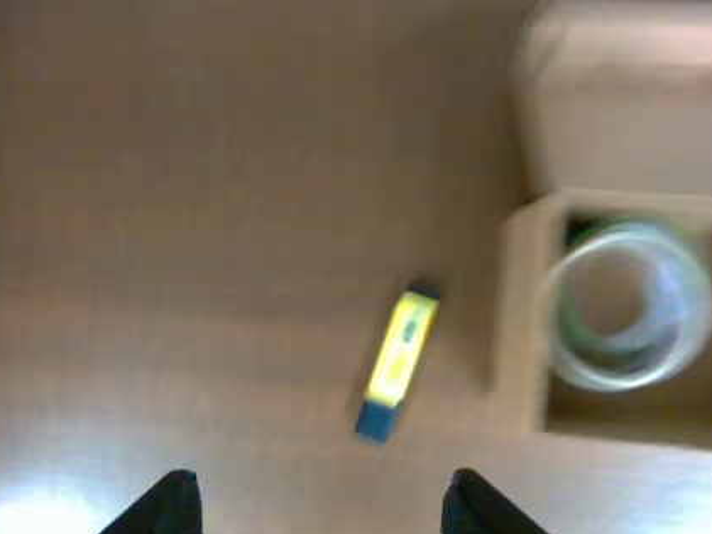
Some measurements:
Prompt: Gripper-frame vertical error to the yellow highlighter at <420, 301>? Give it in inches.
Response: down 3.7 in

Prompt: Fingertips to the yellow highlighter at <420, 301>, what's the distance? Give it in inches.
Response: about 11.7 in

